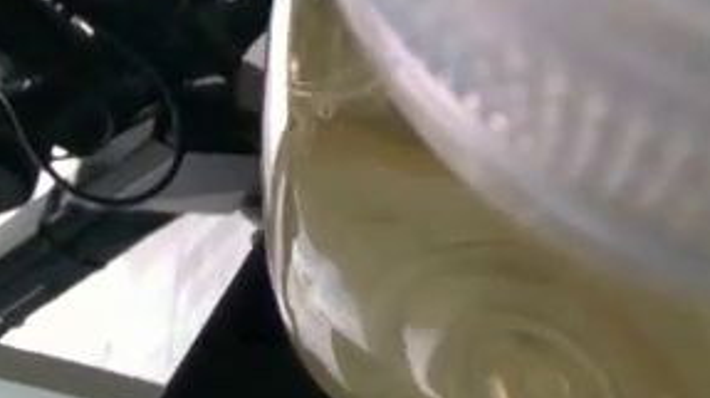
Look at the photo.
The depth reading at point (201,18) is 50.7cm.
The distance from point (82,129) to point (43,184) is 5.7cm.
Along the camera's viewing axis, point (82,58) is 50.6cm out.
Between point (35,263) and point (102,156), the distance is 9.3cm.
